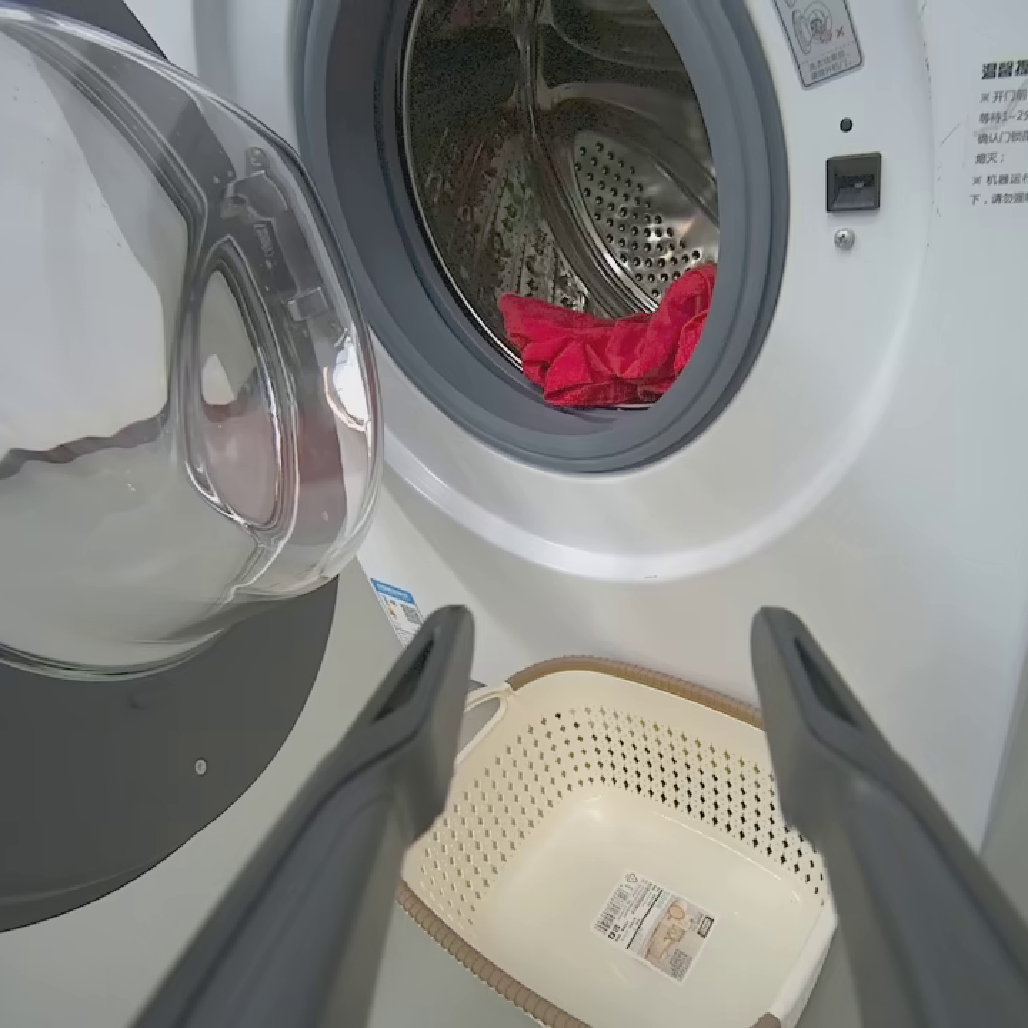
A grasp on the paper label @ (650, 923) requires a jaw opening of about 0.054 meters.
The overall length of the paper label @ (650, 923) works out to 0.078 meters.
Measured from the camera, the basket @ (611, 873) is 0.578 meters away.
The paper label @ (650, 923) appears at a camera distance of 0.536 meters.
